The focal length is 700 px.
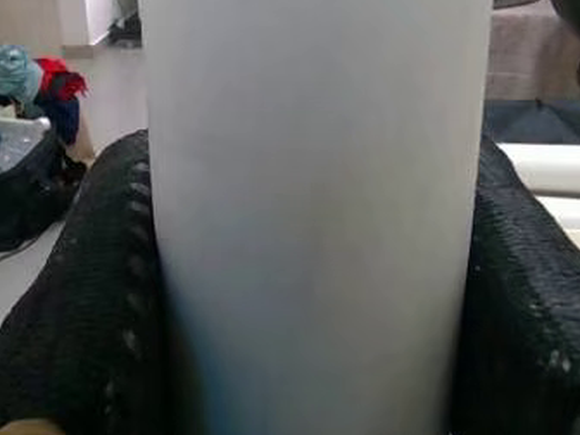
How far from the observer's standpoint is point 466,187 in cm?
6.5

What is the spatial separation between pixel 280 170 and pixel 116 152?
0.032m

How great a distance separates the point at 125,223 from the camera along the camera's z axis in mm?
71

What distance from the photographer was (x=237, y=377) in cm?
6.7

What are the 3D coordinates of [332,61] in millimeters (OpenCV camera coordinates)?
(3, -13, 56)

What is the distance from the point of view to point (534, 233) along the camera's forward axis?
7.0 cm

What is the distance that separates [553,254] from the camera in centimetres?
6.7

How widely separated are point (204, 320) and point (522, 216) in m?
0.033

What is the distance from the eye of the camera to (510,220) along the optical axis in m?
0.072

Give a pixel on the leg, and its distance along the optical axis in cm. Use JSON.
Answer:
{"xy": [308, 87], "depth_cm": 5.6}

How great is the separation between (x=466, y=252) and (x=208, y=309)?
25 mm

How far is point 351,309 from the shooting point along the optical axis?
0.063 meters

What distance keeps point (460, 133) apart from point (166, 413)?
0.039 meters

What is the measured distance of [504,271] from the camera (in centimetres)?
6.6

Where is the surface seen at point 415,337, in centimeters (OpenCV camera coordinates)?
(1.1, 1.1, 6.6)
